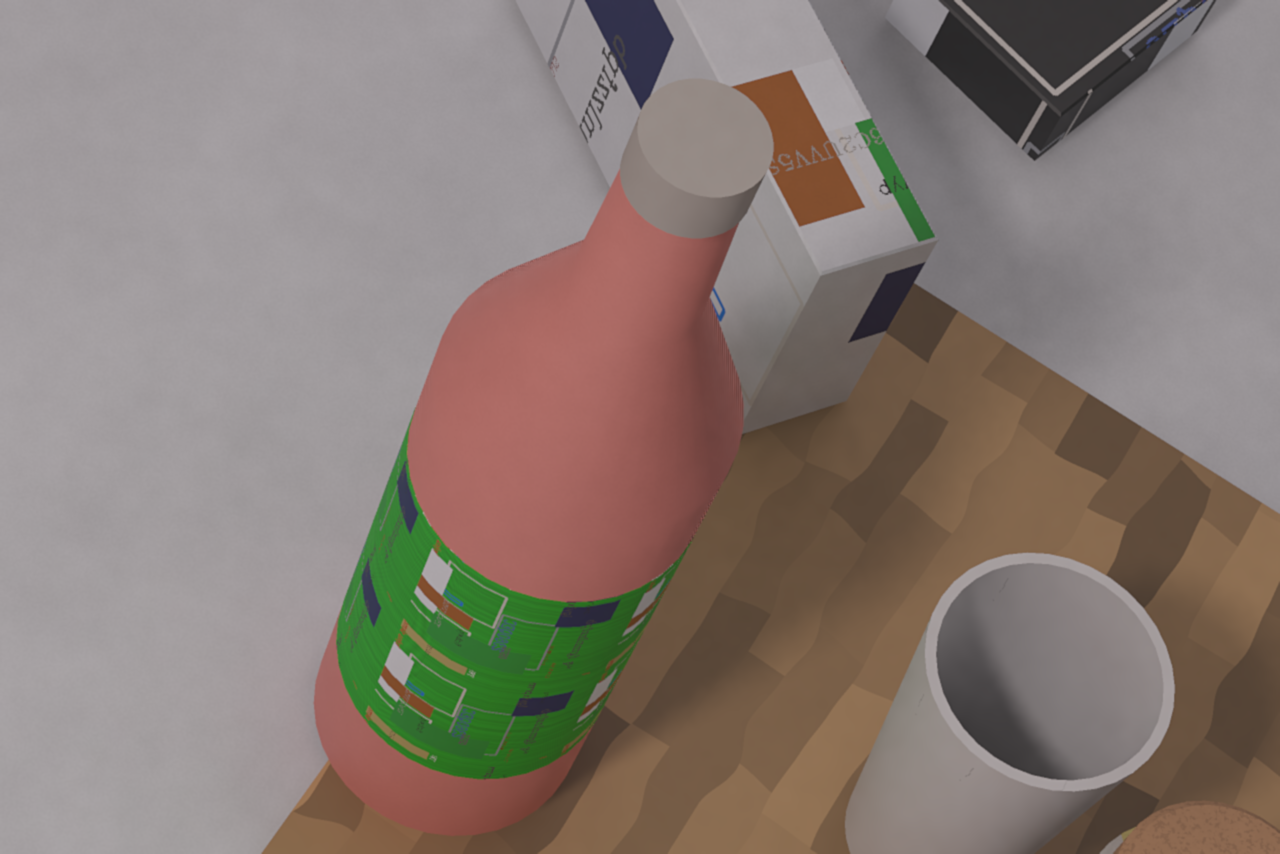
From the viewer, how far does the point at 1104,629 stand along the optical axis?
1.027 m

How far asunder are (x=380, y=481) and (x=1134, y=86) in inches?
11.68

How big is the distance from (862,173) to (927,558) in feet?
0.415

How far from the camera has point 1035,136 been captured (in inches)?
47.71

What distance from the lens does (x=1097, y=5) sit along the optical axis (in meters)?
1.221

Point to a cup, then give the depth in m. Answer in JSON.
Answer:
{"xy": [1023, 698], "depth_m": 1.066}

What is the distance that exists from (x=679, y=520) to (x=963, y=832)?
0.160 metres

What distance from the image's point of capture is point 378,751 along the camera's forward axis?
103.5cm

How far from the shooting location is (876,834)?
1.063m

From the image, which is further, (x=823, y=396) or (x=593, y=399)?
(x=823, y=396)

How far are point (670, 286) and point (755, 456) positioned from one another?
29.8cm

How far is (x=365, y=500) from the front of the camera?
3.638 ft

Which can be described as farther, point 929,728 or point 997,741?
point 997,741

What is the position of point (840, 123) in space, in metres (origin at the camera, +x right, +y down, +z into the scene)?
(0.057, -0.086, 1.088)

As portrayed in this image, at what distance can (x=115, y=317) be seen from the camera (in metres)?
1.119

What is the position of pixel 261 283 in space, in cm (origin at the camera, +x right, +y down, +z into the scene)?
(-11.1, -4.2, 113.5)

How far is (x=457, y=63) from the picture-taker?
1188mm

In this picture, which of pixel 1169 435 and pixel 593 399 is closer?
pixel 593 399
